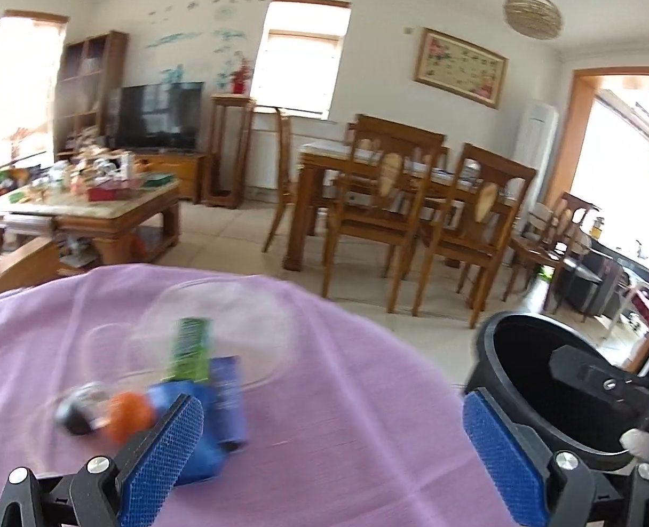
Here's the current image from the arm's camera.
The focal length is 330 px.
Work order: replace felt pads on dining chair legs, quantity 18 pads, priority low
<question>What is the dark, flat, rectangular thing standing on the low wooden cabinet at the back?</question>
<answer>A TV</answer>
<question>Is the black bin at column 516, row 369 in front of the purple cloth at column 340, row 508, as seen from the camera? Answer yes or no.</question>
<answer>no</answer>
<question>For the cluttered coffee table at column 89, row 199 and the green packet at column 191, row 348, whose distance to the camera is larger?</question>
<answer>cluttered coffee table</answer>
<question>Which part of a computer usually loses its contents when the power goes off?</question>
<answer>The RAM</answer>
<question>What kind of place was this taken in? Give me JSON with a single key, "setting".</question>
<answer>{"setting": "a home living and dining room"}</answer>
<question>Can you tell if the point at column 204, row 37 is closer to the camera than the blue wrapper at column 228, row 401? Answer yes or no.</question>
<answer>no</answer>
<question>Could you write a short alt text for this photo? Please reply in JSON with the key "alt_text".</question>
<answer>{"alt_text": "Two gripper jaws with blue textured pads over a purple cloth holding a few small items, with a bright living and dining area behind."}</answer>
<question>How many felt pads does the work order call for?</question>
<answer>18 pads</answer>
